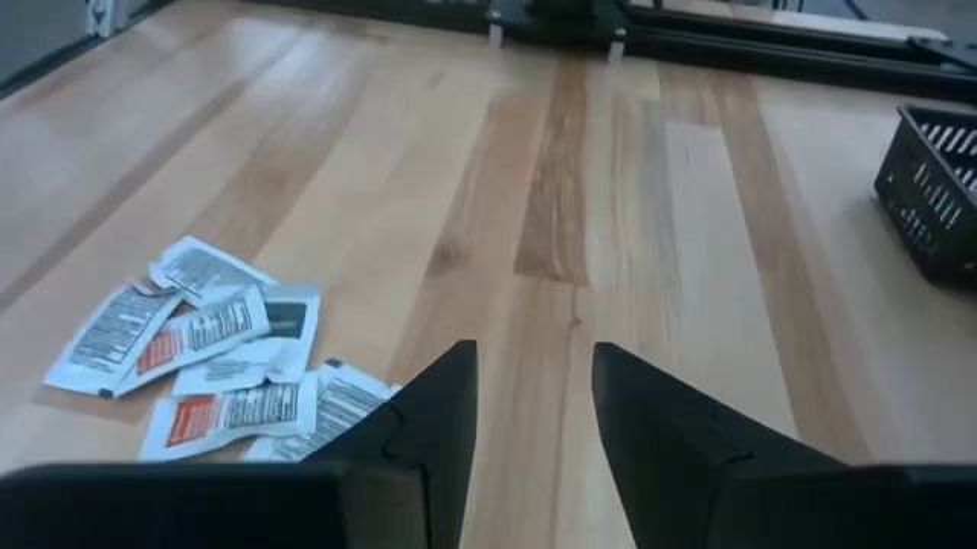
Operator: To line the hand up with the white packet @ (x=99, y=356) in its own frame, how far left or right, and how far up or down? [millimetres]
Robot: You'd move 173 millimetres to the left and 48 millimetres down.
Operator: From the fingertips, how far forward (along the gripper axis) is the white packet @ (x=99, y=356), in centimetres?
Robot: It's 8 centimetres.
